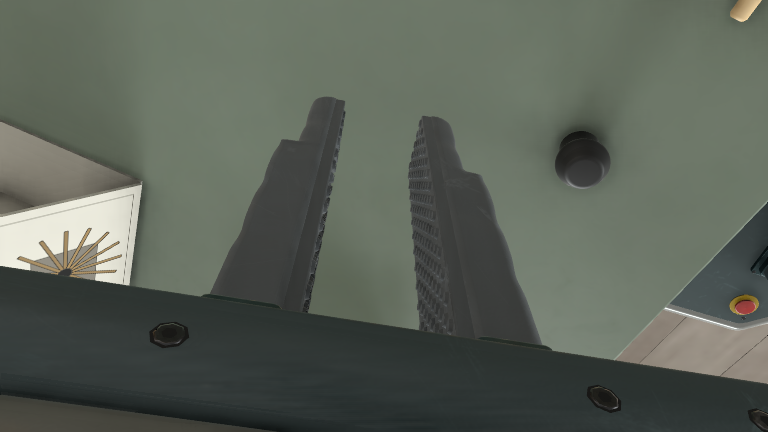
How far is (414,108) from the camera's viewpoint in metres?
0.411

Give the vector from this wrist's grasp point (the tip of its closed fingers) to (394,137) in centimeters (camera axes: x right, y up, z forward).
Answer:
(1.0, 3.1, 22.1)

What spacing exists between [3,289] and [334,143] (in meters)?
0.102

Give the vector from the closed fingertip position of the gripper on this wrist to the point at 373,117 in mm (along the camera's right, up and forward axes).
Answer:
(-6, 46, 216)

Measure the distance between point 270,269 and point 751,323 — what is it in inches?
47.72

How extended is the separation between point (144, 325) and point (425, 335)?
0.124ft

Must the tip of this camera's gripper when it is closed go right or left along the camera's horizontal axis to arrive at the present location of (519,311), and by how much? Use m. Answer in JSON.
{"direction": "right", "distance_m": 0.028}

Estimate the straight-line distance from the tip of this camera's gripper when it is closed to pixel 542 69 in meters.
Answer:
0.215

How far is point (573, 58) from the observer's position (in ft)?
1.212

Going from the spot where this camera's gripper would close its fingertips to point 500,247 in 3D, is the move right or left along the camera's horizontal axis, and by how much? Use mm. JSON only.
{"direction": "right", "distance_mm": 29}

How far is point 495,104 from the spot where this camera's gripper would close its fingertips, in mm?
214

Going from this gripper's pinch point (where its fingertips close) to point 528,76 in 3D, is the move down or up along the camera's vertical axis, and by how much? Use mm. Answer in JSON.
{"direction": "up", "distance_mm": 67}

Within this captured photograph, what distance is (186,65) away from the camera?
431 millimetres

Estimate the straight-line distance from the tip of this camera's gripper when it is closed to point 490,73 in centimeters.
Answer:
20.7

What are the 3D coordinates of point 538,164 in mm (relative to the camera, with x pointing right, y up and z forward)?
(115, 38, 415)

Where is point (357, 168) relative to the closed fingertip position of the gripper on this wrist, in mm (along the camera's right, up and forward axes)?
(-19, 9, 242)

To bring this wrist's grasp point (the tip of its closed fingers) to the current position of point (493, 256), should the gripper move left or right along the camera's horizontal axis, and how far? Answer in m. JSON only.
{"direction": "right", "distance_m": 0.027}

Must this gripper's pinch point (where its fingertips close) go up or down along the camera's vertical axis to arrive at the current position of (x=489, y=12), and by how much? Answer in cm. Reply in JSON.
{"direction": "up", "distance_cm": 10.4}

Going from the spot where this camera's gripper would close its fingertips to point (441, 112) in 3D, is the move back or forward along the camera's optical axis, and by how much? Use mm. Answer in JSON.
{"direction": "forward", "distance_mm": 202}

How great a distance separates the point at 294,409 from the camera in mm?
65
